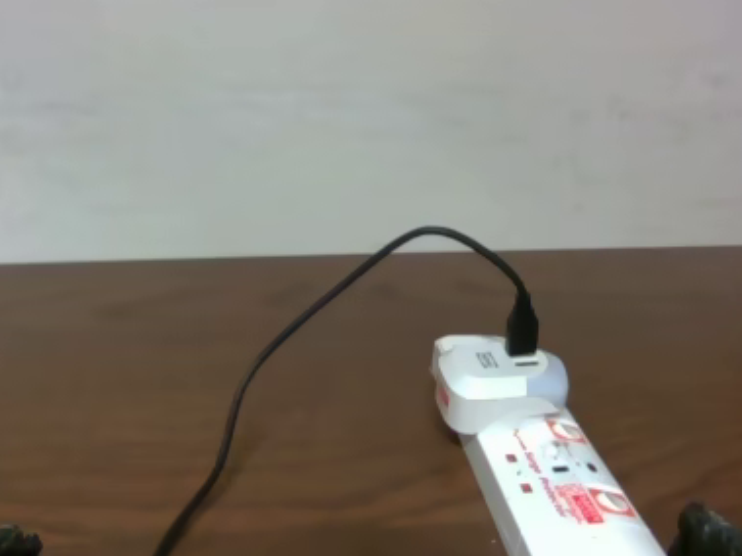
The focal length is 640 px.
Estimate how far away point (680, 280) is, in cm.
59.1
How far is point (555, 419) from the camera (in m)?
0.356
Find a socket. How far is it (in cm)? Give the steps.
Location: (556, 504)
Endpoints: (503, 541), (623, 491)
Size in pixels = sqrt((623 - 503)^2 + (541 - 491)^2) = 130 px
Real size: about 6.5 cm
Distance = focal length * real size / size in pixels = 640 * 6.5 / 130 = 32.0 cm
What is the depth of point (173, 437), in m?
0.384
